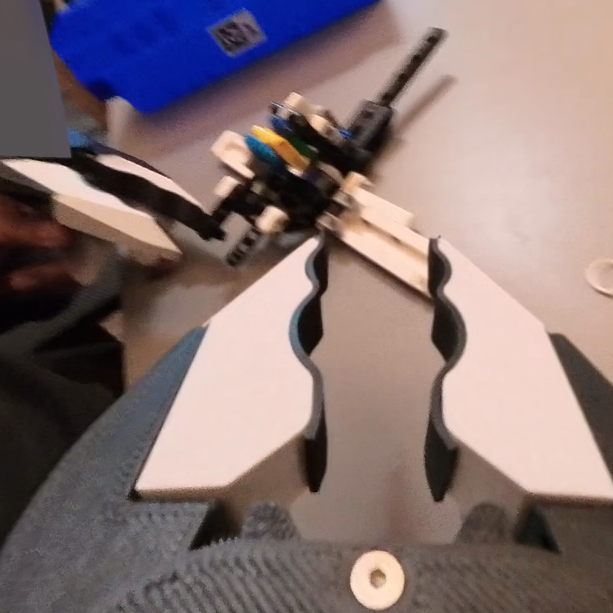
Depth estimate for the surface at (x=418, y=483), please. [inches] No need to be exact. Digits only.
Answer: 7
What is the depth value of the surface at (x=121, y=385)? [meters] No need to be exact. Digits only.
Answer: 0.30
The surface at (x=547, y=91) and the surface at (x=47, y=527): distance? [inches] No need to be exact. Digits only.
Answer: 11
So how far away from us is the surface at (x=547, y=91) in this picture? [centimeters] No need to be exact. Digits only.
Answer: 23
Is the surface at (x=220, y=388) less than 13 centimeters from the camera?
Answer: yes
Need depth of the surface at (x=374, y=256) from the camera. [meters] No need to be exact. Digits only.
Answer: 0.23
